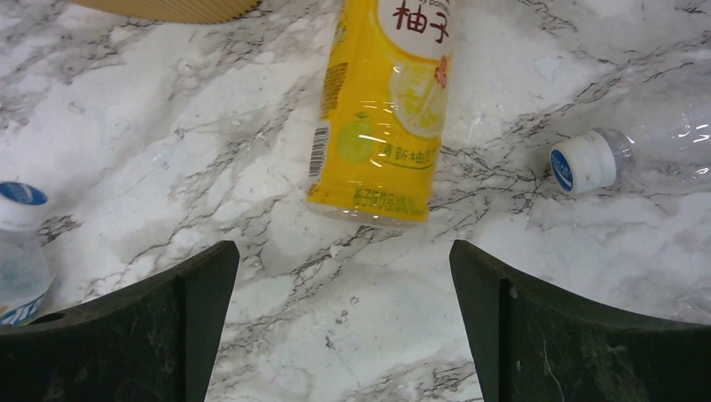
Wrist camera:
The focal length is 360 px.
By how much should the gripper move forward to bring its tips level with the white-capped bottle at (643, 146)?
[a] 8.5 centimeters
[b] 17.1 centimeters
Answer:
a
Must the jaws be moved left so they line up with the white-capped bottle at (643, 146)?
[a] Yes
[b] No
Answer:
b
